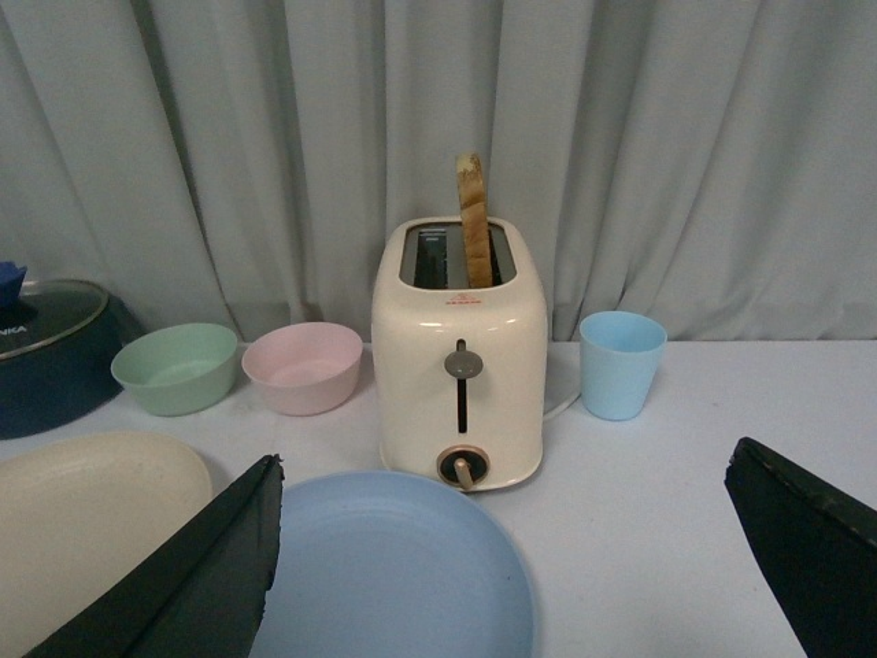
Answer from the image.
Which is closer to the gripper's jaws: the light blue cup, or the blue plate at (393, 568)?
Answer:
The blue plate.
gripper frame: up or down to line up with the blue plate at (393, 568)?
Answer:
Down.
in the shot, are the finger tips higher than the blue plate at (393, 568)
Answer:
Yes.
